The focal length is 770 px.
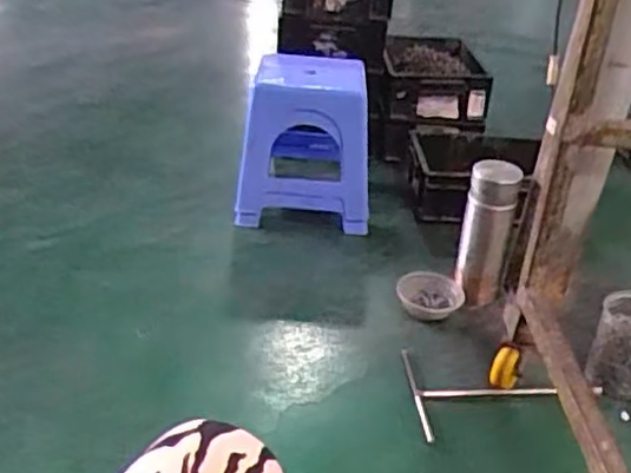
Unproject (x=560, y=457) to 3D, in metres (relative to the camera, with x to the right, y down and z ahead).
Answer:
(0.336, 0.302, 1.029)

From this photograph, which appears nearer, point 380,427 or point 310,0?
point 380,427

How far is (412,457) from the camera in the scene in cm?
103.7

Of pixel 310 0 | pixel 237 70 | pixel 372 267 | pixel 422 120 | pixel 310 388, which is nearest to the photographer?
pixel 310 388

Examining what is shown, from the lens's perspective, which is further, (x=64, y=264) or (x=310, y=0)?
(x=310, y=0)

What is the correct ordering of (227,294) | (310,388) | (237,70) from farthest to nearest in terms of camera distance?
(237,70)
(227,294)
(310,388)

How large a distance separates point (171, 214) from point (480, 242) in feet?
2.036

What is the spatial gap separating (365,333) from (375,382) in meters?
0.118

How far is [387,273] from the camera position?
1370mm

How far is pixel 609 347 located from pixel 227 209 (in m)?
0.768

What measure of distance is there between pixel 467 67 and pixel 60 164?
1024 millimetres

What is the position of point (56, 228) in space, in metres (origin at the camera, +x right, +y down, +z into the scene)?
(-0.495, -0.015, 1.485)

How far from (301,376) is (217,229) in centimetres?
46.1

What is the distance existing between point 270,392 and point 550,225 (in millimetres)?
464

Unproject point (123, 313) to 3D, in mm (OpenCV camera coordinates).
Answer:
(-311, 125, 1254)

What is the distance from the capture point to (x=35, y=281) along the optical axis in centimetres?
132.7

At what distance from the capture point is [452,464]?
1029 mm

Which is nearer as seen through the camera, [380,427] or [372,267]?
[380,427]

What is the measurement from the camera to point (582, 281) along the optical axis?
1343mm

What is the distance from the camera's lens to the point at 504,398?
1.129 meters

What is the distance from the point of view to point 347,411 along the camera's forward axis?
1086mm

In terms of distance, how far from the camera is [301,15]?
64.84 inches

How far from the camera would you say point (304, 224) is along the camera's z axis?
1496mm
